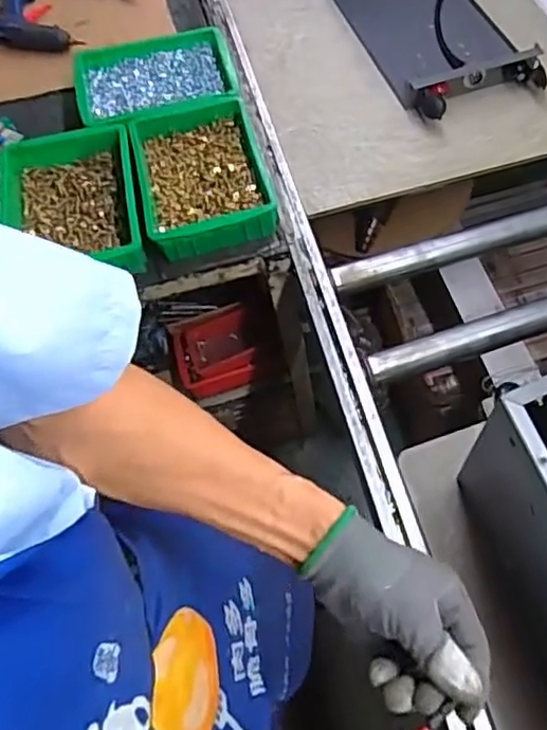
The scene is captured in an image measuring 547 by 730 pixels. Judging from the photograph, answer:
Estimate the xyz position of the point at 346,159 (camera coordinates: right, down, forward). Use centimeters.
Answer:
(11.8, -33.9, 97.5)

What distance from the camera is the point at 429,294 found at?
4.679 ft

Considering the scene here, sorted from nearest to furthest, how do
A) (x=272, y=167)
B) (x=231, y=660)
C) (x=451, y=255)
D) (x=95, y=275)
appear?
1. (x=95, y=275)
2. (x=231, y=660)
3. (x=451, y=255)
4. (x=272, y=167)

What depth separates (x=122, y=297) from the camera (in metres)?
0.382

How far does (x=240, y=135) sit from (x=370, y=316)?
0.725 metres

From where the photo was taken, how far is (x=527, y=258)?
1.338 meters

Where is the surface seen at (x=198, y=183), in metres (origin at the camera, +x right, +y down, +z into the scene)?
(-0.110, -0.274, 0.920)

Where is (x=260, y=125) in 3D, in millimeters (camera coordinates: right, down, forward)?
(-23, -410, 1020)

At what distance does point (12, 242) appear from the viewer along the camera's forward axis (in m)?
0.316

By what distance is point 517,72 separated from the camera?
0.961m

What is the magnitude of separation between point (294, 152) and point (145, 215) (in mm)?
274

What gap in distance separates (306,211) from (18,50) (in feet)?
2.027

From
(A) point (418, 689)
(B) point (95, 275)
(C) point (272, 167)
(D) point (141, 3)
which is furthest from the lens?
(D) point (141, 3)

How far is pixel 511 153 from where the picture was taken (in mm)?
938

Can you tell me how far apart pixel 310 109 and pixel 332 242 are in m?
0.263

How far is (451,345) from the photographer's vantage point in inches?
33.79

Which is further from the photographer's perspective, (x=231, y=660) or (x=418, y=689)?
(x=231, y=660)

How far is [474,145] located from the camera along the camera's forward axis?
3.130 feet

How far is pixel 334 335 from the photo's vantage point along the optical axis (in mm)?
866

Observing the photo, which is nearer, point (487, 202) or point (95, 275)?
point (95, 275)

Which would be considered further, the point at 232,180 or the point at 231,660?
the point at 232,180

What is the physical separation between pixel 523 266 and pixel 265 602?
97.7 centimetres

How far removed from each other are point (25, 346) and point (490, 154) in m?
0.846
